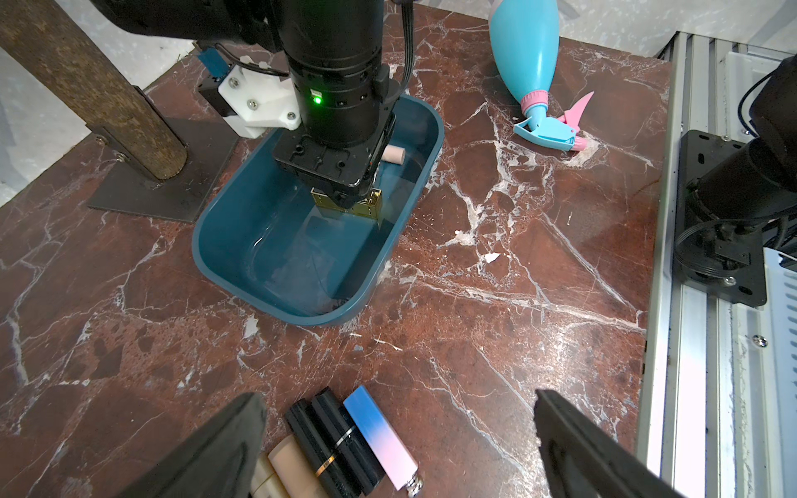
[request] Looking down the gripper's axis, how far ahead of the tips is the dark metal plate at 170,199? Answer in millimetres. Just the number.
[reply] 259
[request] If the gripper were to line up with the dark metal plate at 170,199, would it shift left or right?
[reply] left
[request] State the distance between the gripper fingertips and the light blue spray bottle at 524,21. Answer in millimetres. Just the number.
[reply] 430
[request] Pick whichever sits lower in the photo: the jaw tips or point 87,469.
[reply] point 87,469
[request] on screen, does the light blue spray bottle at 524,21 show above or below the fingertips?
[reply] above
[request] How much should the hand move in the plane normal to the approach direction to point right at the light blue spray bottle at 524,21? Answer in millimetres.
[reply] 159 to the right, 165 up
